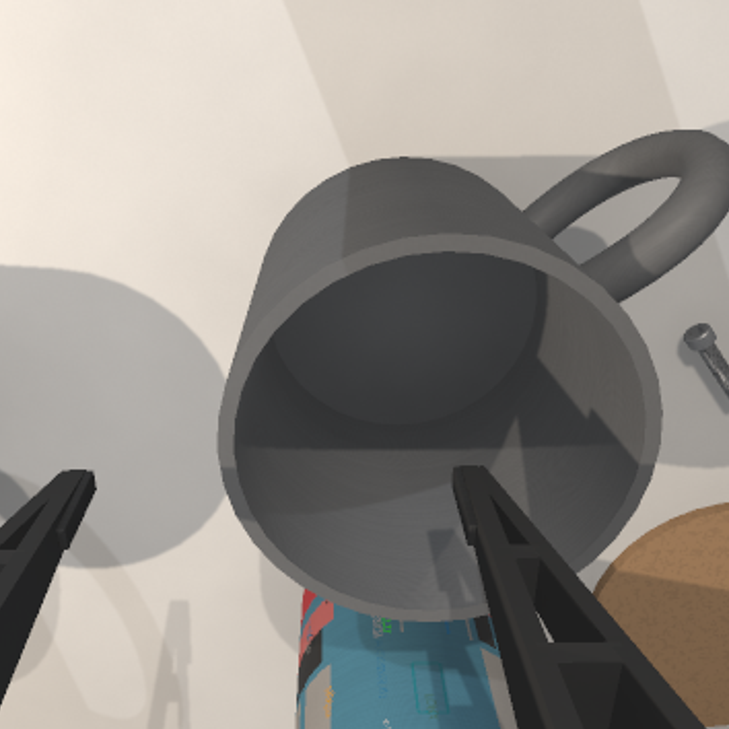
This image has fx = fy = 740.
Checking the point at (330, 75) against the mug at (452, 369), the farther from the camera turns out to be the mug at (452, 369).
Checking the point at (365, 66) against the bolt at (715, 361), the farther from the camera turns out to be the bolt at (715, 361).
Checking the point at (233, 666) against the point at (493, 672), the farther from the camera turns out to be the point at (233, 666).
